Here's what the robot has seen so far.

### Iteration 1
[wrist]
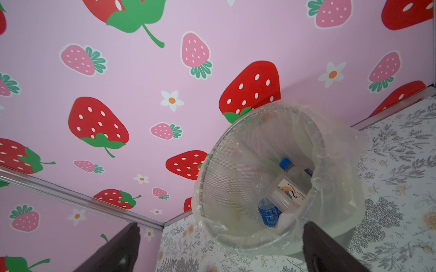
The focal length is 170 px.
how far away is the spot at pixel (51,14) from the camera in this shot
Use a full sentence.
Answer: In this image, the depth of the spot at pixel (51,14) is roughly 337 mm.
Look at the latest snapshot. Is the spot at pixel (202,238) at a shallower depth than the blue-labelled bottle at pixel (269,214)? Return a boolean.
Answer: false
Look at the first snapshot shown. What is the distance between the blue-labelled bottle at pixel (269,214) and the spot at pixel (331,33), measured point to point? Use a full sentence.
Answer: distance from the blue-labelled bottle at pixel (269,214) to the spot at pixel (331,33) is roughly 419 mm

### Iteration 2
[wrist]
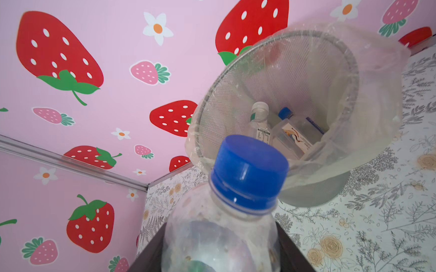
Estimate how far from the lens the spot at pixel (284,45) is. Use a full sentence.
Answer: The z-distance from the camera to the spot at pixel (284,45) is 308 mm.
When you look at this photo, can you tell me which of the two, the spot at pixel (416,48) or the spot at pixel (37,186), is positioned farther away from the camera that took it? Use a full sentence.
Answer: Checking the spot at pixel (416,48) against the spot at pixel (37,186), the farther from the camera turns out to be the spot at pixel (37,186).
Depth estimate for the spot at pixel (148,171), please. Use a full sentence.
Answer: The photo places the spot at pixel (148,171) at a depth of 820 mm.

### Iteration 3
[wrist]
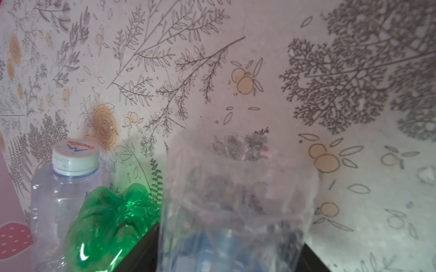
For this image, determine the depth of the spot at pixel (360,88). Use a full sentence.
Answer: The spot at pixel (360,88) lies at roughly 76 mm from the camera.
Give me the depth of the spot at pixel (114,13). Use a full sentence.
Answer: The camera is separated from the spot at pixel (114,13) by 145 mm.
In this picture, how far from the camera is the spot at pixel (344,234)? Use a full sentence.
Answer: Measured from the camera, the spot at pixel (344,234) is 88 mm away.

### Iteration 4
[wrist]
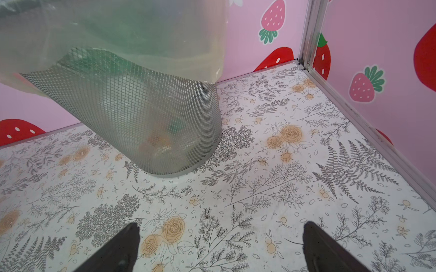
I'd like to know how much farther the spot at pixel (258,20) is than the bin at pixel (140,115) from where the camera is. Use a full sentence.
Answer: The spot at pixel (258,20) is farther from the camera than the bin at pixel (140,115) by 231 mm.
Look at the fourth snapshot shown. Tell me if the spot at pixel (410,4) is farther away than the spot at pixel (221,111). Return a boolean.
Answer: false
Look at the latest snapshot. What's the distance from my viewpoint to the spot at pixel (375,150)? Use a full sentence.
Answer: Measured from the camera, the spot at pixel (375,150) is 293 mm away.
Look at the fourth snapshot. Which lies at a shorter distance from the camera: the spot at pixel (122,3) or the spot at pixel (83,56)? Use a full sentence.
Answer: Comparing how far the spot at pixel (122,3) and the spot at pixel (83,56) are from the camera, the nearer is the spot at pixel (122,3).
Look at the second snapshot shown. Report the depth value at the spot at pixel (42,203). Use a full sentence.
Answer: The camera sees the spot at pixel (42,203) at a depth of 597 mm.
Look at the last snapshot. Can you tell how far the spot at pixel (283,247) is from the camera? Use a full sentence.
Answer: The photo places the spot at pixel (283,247) at a depth of 237 mm.
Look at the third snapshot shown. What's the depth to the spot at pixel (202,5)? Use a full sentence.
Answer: From the look of it, the spot at pixel (202,5) is 107 mm from the camera.
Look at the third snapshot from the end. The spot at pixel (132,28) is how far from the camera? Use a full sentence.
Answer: In camera coordinates, the spot at pixel (132,28) has a depth of 370 mm.
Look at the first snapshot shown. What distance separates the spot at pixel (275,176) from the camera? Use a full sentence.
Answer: The distance from the camera to the spot at pixel (275,176) is 481 mm.
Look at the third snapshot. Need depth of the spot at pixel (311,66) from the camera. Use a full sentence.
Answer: Measured from the camera, the spot at pixel (311,66) is 84 mm away.
